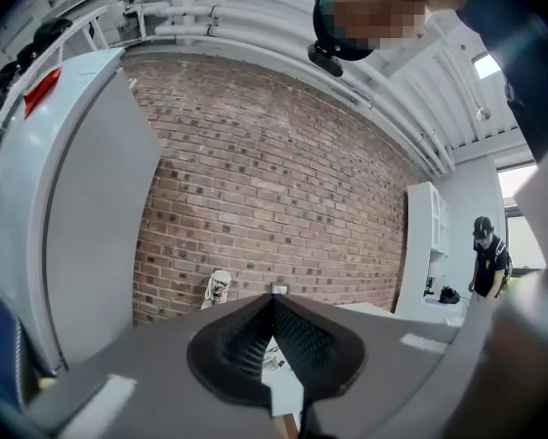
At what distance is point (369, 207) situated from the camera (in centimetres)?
108.0

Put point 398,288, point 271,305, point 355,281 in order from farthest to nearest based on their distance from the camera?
1. point 398,288
2. point 355,281
3. point 271,305

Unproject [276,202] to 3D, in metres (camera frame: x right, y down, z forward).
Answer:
(0.017, -0.095, 0.834)

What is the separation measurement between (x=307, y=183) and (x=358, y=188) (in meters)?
0.475

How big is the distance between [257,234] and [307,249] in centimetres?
32.0

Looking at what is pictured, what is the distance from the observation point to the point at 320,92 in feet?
3.469

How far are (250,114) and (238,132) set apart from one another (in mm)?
166

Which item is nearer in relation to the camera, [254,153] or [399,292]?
[254,153]

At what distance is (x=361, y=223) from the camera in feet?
3.398

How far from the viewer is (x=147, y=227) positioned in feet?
2.000

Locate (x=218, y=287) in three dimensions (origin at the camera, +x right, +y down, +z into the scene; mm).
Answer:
(-247, 304, 595)

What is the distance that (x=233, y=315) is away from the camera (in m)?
0.075

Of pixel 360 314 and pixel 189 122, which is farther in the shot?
pixel 189 122

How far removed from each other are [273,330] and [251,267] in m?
0.694

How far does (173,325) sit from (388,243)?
1535mm

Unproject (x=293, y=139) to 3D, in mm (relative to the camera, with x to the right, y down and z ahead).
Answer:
(130, -528, 908)

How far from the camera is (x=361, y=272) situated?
1007 millimetres

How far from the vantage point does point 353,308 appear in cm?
84.9

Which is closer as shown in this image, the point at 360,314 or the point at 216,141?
the point at 360,314

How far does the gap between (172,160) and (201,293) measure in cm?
72.5

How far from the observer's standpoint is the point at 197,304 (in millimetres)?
654

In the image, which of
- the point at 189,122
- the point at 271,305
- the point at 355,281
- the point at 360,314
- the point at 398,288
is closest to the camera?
the point at 360,314

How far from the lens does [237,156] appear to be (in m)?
0.785
